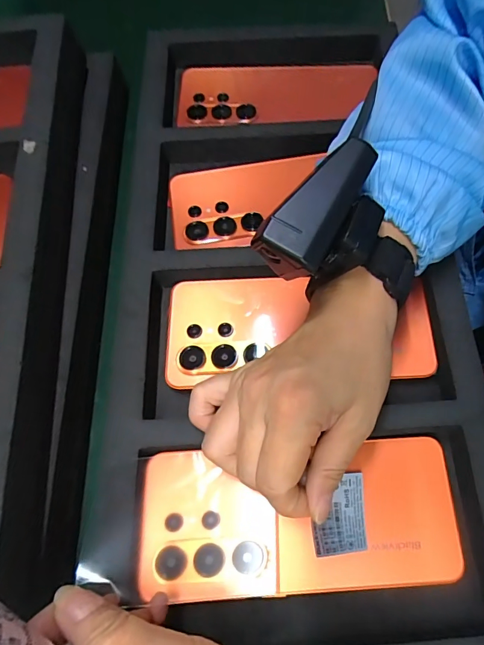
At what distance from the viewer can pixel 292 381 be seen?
0.565 ft

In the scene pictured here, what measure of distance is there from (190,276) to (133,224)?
2.78 inches

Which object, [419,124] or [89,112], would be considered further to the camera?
[89,112]

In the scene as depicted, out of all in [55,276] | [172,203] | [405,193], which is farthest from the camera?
[172,203]

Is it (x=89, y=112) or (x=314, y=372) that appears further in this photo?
(x=89, y=112)

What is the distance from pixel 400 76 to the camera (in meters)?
0.23

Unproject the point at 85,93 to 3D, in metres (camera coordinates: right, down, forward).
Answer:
(-0.115, -0.175, 0.363)

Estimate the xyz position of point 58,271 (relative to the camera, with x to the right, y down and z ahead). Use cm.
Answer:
(-10.7, -2.7, 27.1)

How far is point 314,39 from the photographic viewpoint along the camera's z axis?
379 millimetres

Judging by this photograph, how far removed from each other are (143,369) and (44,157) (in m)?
0.15

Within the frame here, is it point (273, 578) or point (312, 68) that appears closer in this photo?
point (273, 578)

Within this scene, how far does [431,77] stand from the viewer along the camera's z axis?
0.738 ft

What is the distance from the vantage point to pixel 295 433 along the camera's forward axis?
0.16 m

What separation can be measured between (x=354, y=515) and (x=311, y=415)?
77 millimetres

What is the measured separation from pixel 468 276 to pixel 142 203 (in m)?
0.28

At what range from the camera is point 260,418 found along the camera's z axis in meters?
0.18

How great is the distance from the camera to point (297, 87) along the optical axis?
14.99 inches

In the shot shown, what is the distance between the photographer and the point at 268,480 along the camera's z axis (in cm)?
16.9

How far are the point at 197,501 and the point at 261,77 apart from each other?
35.7 cm

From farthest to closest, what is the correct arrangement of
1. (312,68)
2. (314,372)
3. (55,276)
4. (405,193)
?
(312,68)
(55,276)
(405,193)
(314,372)

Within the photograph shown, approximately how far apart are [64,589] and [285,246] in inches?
6.84

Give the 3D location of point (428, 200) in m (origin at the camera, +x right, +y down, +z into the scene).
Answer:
(0.103, -0.064, 0.209)

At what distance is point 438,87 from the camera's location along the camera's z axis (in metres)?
0.22
